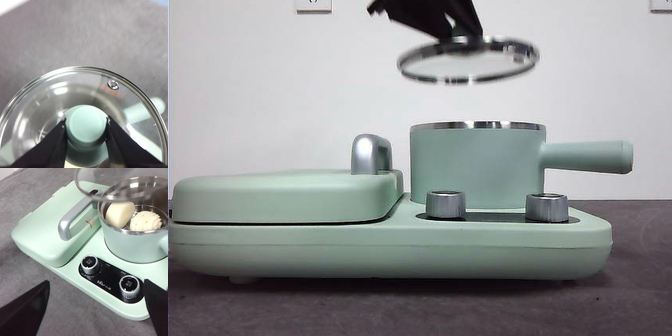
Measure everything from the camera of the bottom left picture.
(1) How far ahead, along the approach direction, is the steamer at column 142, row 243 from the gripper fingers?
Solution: About 15.6 cm.
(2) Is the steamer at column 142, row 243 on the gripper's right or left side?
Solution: Right.
